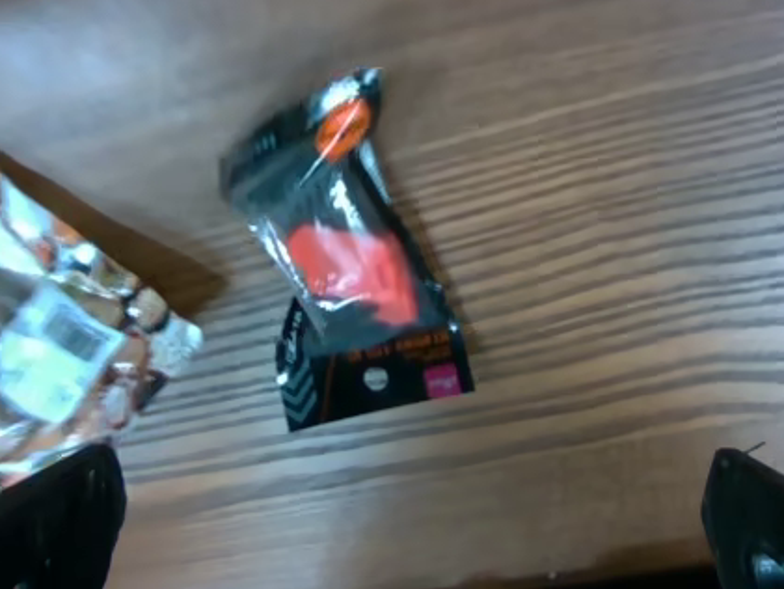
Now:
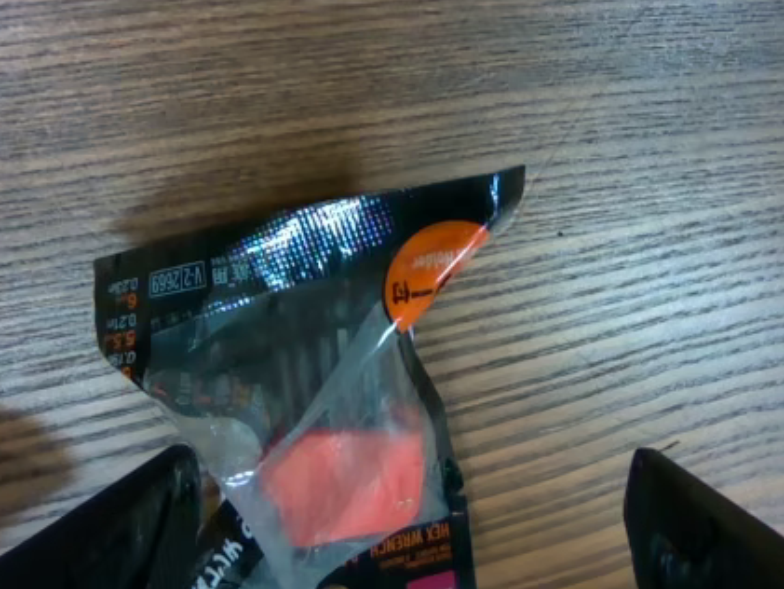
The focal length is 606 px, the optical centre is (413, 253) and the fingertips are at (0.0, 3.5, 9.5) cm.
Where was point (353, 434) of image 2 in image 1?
[332, 229]
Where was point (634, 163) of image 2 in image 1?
[514, 75]
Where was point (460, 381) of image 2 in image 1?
[435, 228]
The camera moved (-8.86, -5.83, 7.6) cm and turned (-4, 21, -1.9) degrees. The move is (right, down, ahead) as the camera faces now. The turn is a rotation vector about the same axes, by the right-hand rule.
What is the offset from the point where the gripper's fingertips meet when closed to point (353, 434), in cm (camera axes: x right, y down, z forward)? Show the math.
In image 1: (332, 229)
Lens distortion: small
Corrected for the turn = (332, 229) rotated by (4, -21, 1.9) degrees = (83, 173)
Parallax in x = 83 - 353 = -270 px
Pixels from centre = 83 - 413 = -330 px
Depth = (focal length * move right - pixels from centre * move ahead) / parallax = (606 * (-8.86) - (-330) * 7.6) / (-270) = (-5369.16 - (-2508)) / (-270) = -2861.16 / (-270) = 10.6 cm
Right of the camera = (x - centre x) * depth / focal length = (353 - 413) * 10.6 / 606 = -1.0 cm
Down from the camera = (y - centre y) * depth / focal length = (434 - 253) * 10.6 / 606 = 3.2 cm
Offset = (right, down, depth) - fingertips = (-1.0, 3.2, 10.6) - (0.0, 3.5, 9.5) = (-1.0, -0.3, 1.1) cm
Would closing now pinch that exact spot? maybe
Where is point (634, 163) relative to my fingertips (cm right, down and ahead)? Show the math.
In image 1: (514, 75)
Lens distortion: small
Corrected for the turn = (514, 75) rotated by (4, -21, 1.9) degrees = (296, 26)
Parallax in x = 296 - 634 = -338 px
Pixels from centre = 296 - 413 = -117 px
Depth = (focal length * move right - pixels from centre * move ahead) / parallax = (606 * (-8.86) - (-117) * 7.6) / (-338) = (-5369.16 - (-889.2)) / (-338) = -4479.96 / (-338) = 13.3 cm
Right of the camera = (x - centre x) * depth / focal length = (634 - 413) * 13.3 / 606 = 4.9 cm
Down from the camera = (y - centre y) * depth / focal length = (163 - 253) * 13.3 / 606 = -2.0 cm
Offset = (right, down, depth) - fingertips = (4.9, -2.0, 13.3) - (0.0, 3.5, 9.5) = (4.9, -5.5, 3.8) cm
Would closing now pinch that exact spot? no
